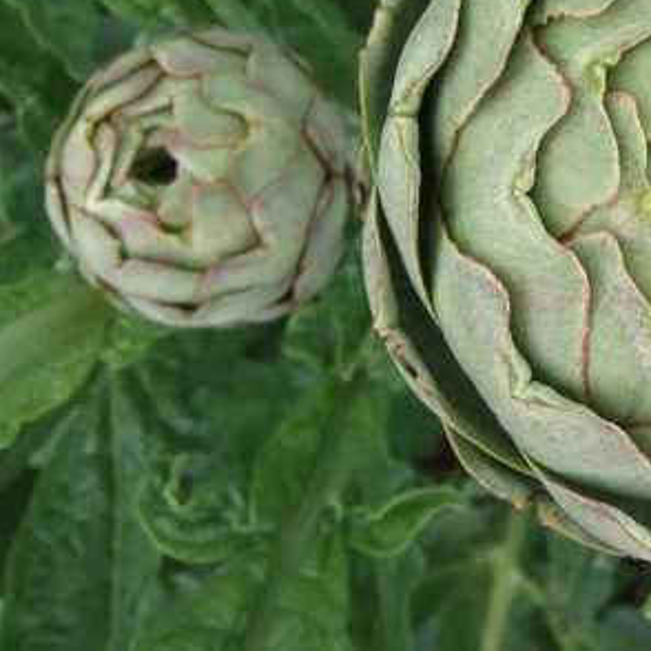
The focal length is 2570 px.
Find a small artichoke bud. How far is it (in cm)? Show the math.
Pixel: (202, 180)
Edge pixels: (49, 158), (348, 202)
Size in pixels = √((348 − 49)² + (202 − 158)²) = 302 px
Actual size ≈ 4.6 cm
Distance = focal length × actual size ÷ size in pixels = 2570 × 4.6 ÷ 302 = 39.1 cm
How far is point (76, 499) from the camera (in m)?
0.447
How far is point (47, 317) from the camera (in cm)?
42.2
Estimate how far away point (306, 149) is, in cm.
40.1
